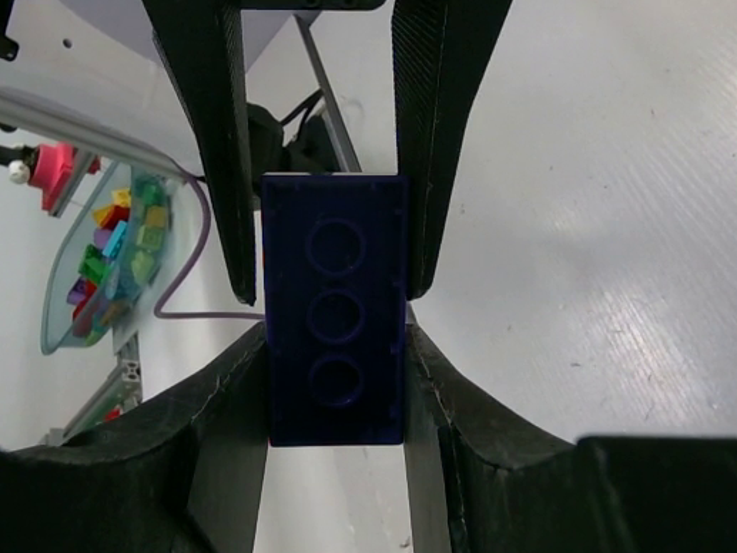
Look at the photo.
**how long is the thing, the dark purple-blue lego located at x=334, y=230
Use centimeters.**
Maybe 6.2 centimeters.

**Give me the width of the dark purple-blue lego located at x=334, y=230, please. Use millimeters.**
31 millimeters or so.

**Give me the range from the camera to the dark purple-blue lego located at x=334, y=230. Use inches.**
I'd say 4.8 inches.

